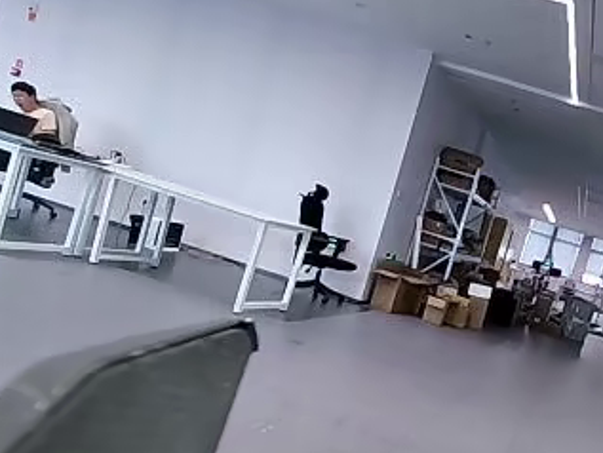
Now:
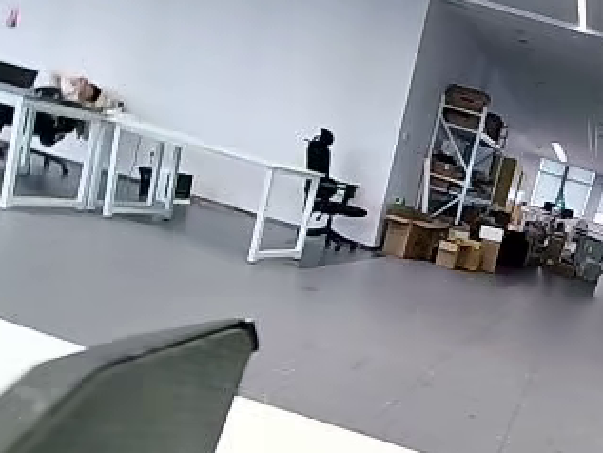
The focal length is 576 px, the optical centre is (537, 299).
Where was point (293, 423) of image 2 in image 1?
out of view
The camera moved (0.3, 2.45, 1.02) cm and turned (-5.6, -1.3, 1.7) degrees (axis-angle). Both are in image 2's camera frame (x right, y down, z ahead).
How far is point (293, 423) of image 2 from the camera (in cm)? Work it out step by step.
In image 1: out of view, so can't triangulate
Depth ≈ 45.3 cm
